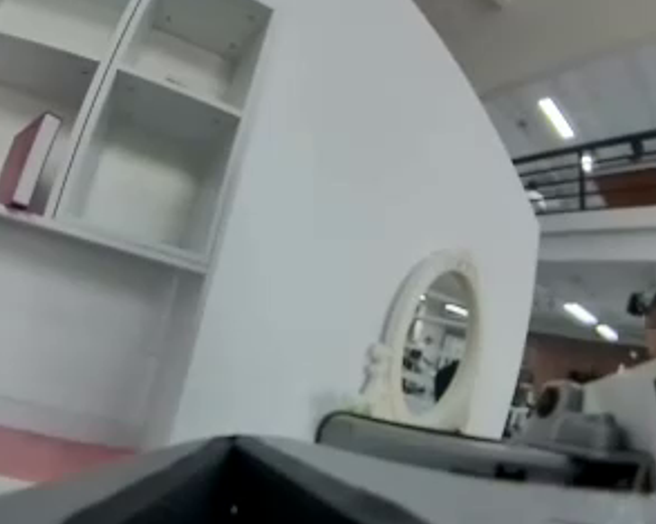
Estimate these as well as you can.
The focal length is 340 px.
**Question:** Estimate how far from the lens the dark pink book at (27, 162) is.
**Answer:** About 362 mm from the camera.

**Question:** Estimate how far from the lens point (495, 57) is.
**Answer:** About 3772 mm from the camera.

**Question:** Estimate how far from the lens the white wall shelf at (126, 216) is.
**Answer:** About 691 mm from the camera.

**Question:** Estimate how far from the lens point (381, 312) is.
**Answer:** About 1178 mm from the camera.

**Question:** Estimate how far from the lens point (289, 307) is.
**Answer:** About 955 mm from the camera.

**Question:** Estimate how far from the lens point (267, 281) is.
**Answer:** About 910 mm from the camera.

